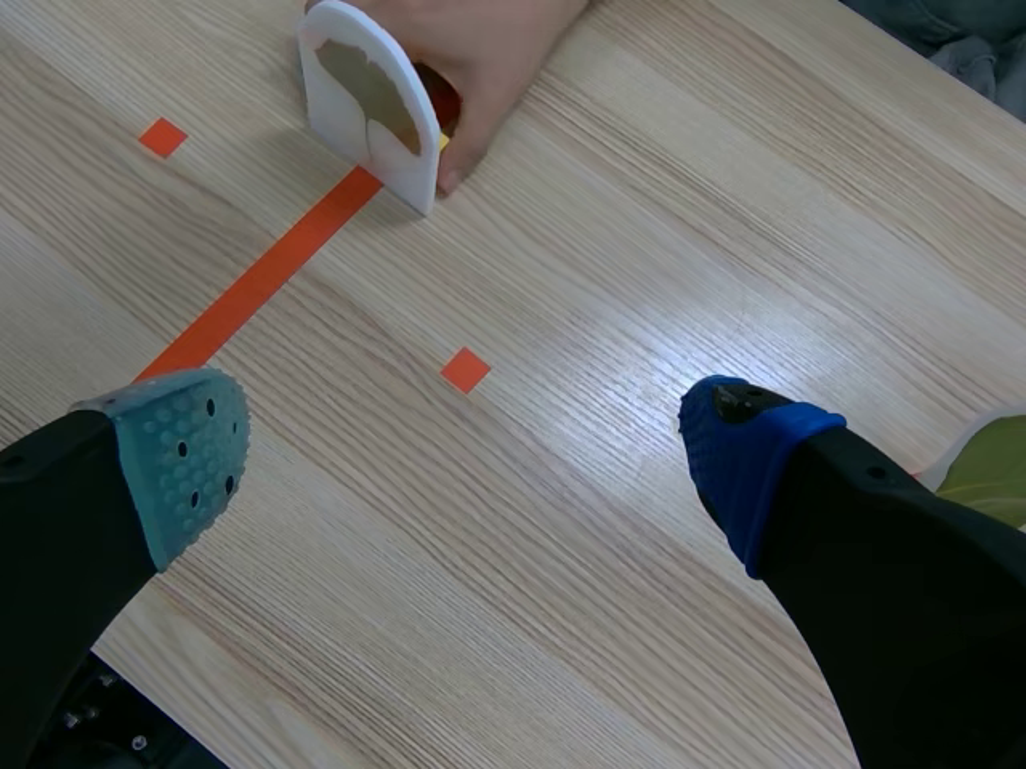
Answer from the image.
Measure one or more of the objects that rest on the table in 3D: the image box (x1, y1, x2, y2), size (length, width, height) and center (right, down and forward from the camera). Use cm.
1. green leaf cutout: [316, 40, 422, 155], [6.2, 0.8, 8.4], [-7.3, -13.6, 32.9] cm

